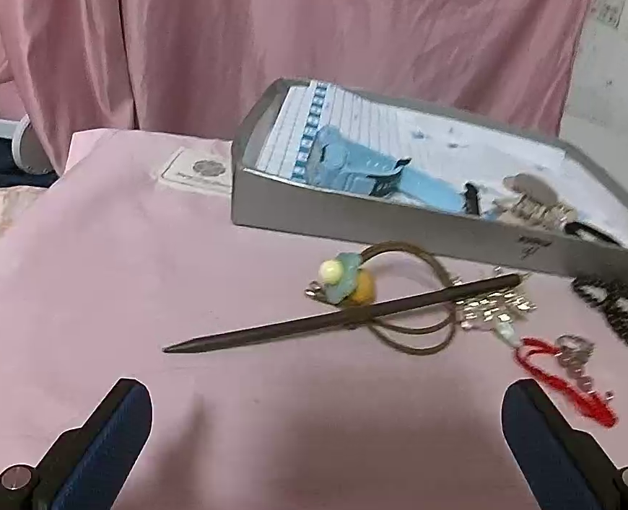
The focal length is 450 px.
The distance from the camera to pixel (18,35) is 20 in.
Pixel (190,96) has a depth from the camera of 32 in.
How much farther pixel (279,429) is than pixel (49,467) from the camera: 3 in.
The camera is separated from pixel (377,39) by 30 in.
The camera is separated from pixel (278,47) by 31 in.
